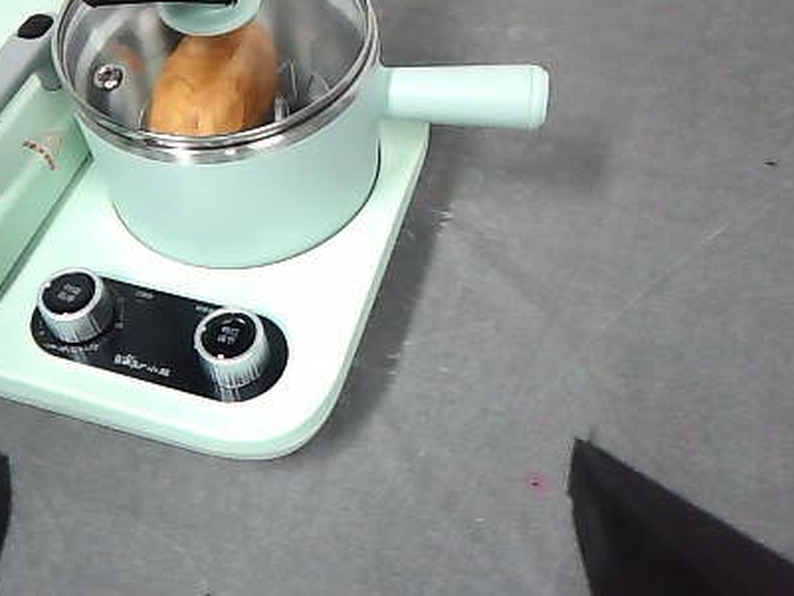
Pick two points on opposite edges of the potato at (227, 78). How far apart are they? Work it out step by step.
True span ≈ 6.3 cm
Edge pixels: (154, 88), (276, 72)
Apparent span = √((276 - 154)² + (88 - 72)²) = 123 px
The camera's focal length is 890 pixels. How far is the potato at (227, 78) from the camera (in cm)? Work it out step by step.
Depth = focal length · true span / apparent span = 890 · 6.3 / 123 = 45.6 cm
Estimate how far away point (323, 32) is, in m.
0.466
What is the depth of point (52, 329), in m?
0.435
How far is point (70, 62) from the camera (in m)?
0.433
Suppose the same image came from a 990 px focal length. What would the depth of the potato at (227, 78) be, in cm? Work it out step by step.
Depth = focal length · true span / apparent span = 990 · 6.3 / 123 = 50.7 cm
